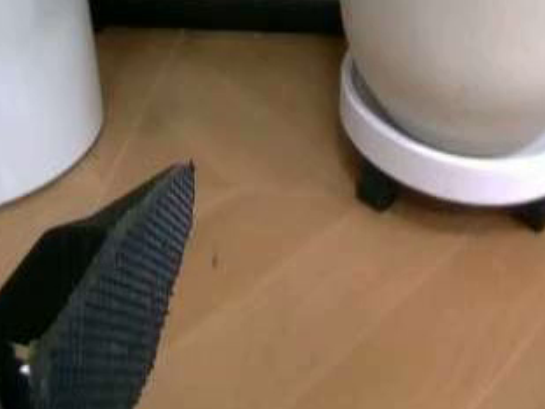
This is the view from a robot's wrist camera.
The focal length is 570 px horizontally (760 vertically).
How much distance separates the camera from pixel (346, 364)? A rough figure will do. roughly 26 in
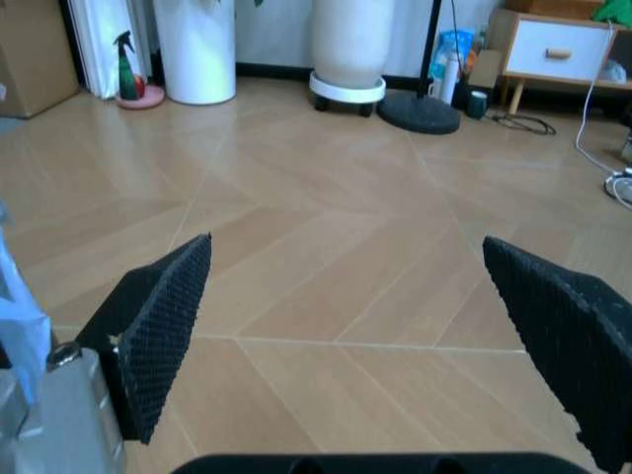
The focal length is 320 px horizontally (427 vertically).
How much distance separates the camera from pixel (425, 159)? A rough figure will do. roughly 51 in
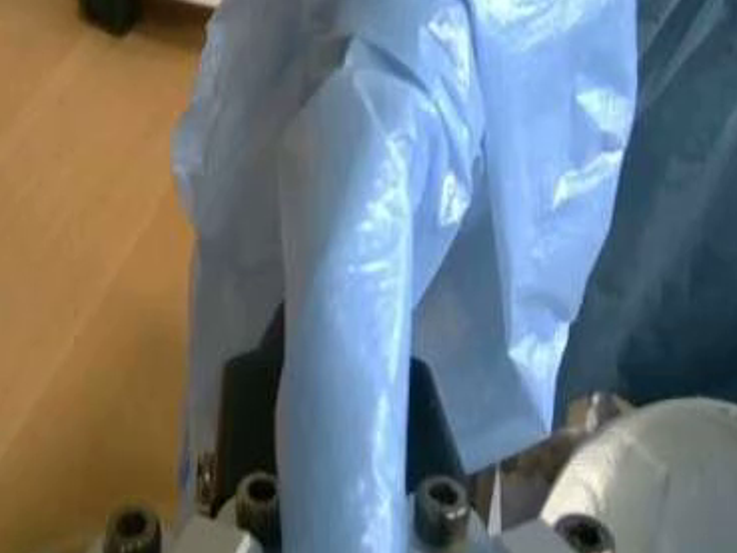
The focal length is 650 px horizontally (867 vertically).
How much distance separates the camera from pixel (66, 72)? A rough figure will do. roughly 23 in
